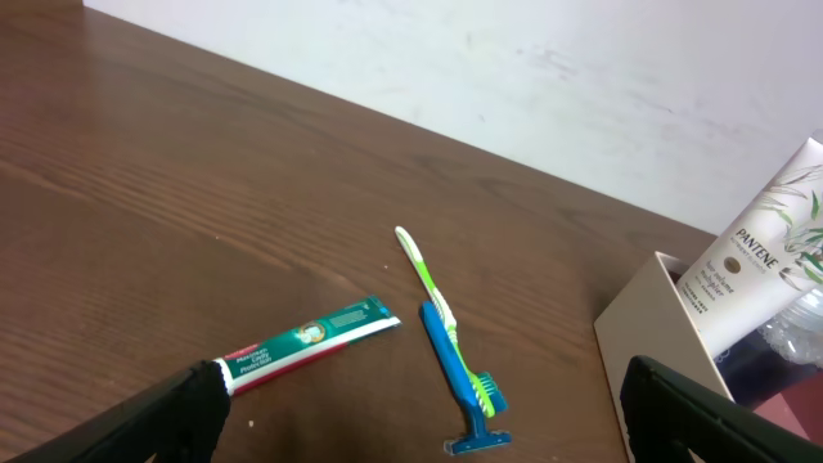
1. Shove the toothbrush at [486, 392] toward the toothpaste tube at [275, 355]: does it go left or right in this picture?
left
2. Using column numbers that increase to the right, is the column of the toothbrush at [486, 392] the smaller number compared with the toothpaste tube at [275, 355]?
no
